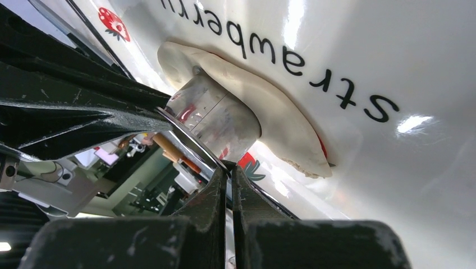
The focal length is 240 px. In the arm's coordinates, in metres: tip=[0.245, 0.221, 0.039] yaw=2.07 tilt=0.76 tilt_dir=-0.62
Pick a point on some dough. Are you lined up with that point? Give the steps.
Dough: pixel (289, 138)
Going straight down, the gripper lands at: (260, 137)
Gap right in the image ≈ 0.018 m
Gap up in the image ≈ 0.037 m
Image right, in the arm's axes = (cos(yaw), sin(yaw)) = (cos(2.07), sin(2.07)) = (-0.479, 0.878)
Image up, in the arm's axes = (-sin(yaw), cos(yaw)) = (-0.878, -0.479)
Move = gap right * image right + gap up * image up = 0.018 * (-0.479, 0.878) + 0.037 * (-0.878, -0.479) = (-0.041, -0.002) m
New position = tip + move = (0.245, 0.221) + (-0.041, -0.002) = (0.204, 0.219) m
Length of the move = sqrt((-0.041)^2 + (-0.002)^2) = 0.041 m
Lined up (within 0.02 m)? 0.041 >= 0.02, so no
